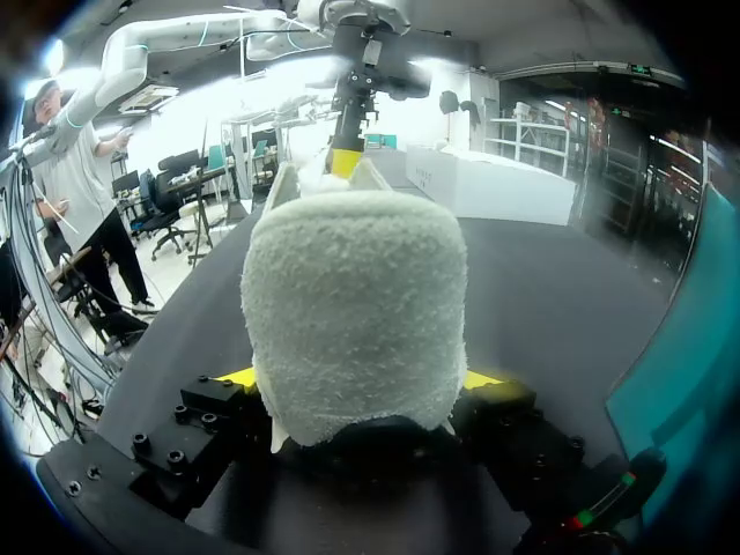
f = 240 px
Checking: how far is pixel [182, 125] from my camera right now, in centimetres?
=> It's 271.3 centimetres away.
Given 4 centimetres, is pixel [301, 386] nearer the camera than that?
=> no
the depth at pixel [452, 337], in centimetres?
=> Somewhere near 6.3 centimetres.
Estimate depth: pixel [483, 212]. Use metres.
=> Estimated at 0.367 metres.
